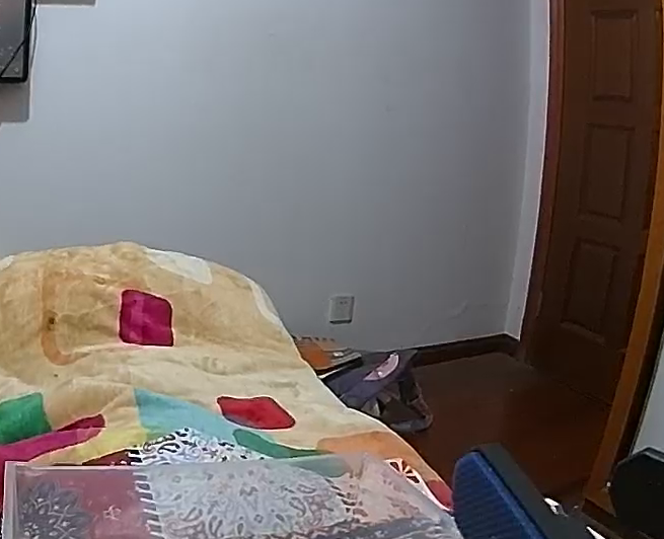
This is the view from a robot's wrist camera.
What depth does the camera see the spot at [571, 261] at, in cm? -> 231.3 cm
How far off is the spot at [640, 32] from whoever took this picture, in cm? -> 192.4 cm
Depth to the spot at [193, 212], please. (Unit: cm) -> 179.6 cm
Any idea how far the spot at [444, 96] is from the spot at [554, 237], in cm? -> 71.1 cm
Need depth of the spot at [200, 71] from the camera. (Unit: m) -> 1.700 m
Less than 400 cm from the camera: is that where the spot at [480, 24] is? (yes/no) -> Yes
